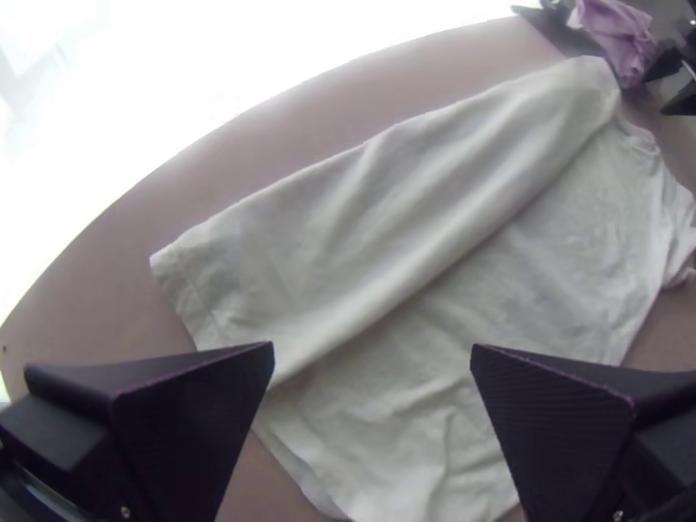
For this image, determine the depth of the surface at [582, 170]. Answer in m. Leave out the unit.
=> 0.301
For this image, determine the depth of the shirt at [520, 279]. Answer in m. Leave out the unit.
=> 0.249
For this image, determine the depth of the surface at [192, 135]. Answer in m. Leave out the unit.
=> 0.273
